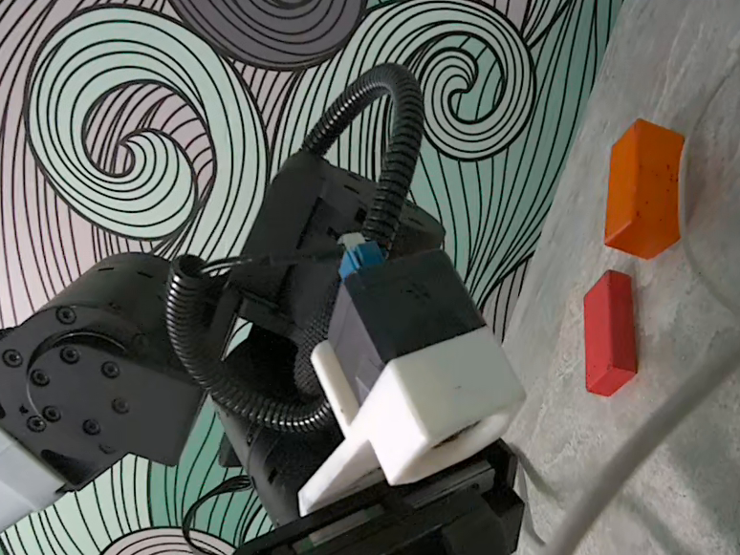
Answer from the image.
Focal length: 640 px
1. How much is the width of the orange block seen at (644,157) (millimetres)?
34 mm, roughly.
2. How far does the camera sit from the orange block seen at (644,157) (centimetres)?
Somewhere near 32.7 cm.
